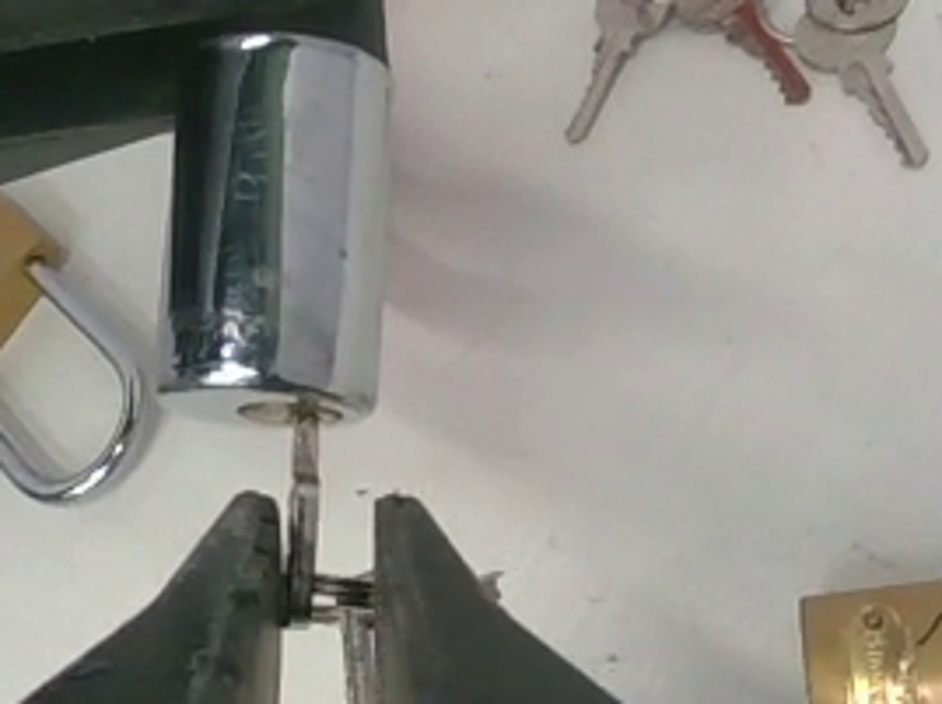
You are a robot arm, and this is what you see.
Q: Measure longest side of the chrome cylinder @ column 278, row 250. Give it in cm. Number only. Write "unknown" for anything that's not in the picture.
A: 3.9
